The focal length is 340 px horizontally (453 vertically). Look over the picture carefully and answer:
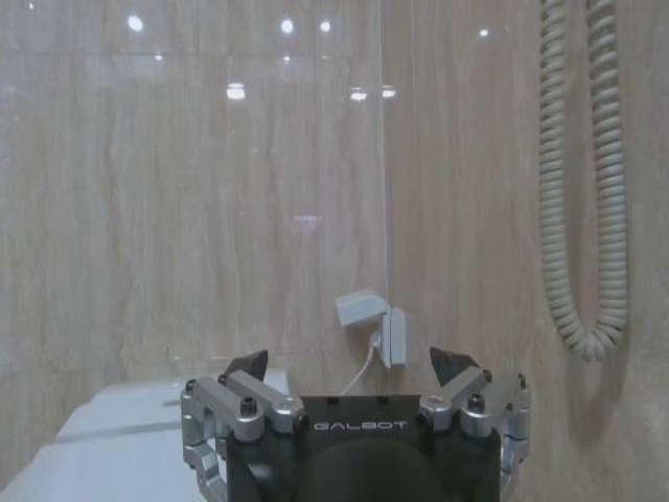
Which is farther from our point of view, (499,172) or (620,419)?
(499,172)

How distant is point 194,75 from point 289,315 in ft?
1.678

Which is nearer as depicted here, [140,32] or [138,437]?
[138,437]

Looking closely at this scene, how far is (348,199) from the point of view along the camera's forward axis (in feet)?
2.988

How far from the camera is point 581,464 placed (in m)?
0.305

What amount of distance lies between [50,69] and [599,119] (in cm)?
109.0

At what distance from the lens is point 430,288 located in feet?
2.132

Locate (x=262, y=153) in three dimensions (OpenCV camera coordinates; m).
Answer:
(-0.200, -0.198, 0.866)

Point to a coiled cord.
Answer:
(553, 200)

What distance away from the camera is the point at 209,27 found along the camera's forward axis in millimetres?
846

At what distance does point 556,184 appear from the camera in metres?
0.250

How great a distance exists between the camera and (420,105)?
0.692 meters

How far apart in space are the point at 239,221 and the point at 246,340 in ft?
0.751

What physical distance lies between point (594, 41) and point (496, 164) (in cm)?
18.9

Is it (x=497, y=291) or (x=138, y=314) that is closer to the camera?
(x=497, y=291)

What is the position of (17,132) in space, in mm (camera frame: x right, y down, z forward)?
(-785, -224, 807)

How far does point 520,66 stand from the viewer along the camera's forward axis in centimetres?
38.6

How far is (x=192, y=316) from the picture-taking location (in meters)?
0.845
